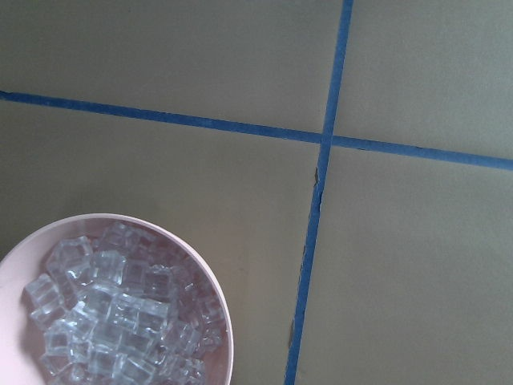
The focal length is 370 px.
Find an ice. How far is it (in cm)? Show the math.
Position in the image: (107, 264)
Opposite edges: (90, 262), (123, 268)
Size in pixels = √((123 - 90)² + (268 - 262)²) = 34 px
Physical size ≈ 2.8 cm
Depth = focal length × physical size / size in pixels = 370 × 2.8 / 34 = 30.5 cm
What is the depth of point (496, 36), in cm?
36.0
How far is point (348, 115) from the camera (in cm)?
36.7
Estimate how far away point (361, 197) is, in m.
0.36
